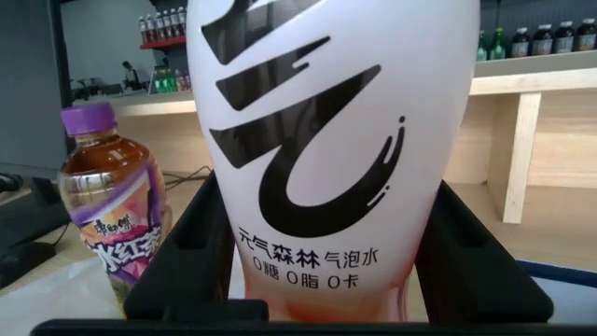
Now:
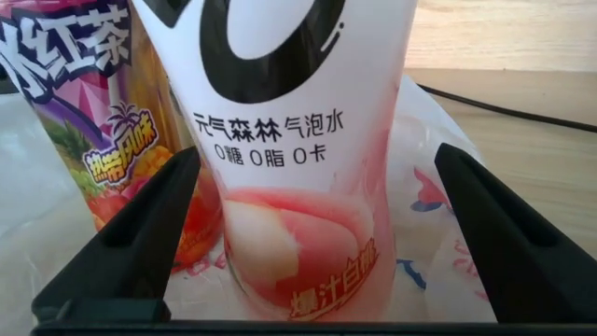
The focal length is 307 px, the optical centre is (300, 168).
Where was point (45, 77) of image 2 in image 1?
[119, 263]
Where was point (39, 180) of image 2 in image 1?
[90, 306]
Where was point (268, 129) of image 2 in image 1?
moved
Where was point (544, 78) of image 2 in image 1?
hidden
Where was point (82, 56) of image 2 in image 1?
[139, 252]
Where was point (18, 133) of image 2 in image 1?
[85, 279]
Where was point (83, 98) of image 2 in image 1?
[136, 270]
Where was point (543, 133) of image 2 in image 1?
hidden
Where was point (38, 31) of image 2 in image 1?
[122, 246]
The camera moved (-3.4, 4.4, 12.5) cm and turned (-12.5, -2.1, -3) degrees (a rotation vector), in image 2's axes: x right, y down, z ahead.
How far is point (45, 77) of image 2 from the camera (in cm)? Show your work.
Match in image 1: (119, 263)
Lens distortion: small
Corrected for the turn = (119, 263) rotated by (12.5, 2.1, 3) degrees = (138, 183)
Parallax in y = 183 - 77 = 106 px
Pixels from centre = 183 - 168 = 15 px
Depth = (focal length * move down - pixels from centre * move ahead) / parallax = (307 * 4.4 - 15 * 12.5) / 106 = (1350.8 - 187.5) / 106 = 1163.3 / 106 = 11.0 cm
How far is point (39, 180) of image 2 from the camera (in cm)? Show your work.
Match in image 1: (90, 306)
Lens distortion: small
Corrected for the turn = (90, 306) rotated by (12.5, 2.1, 3) degrees = (114, 220)
Parallax in x = 114 - 39 = 75 px
Pixels from centre = 114 - 300 = -186 px
Depth = (focal length * move right - pixels from centre * move ahead) / parallax = (307 * (-3.4) - (-186) * 12.5) / 75 = (-1043.8 - (-2325)) / 75 = 1281.2 / 75 = 17.1 cm
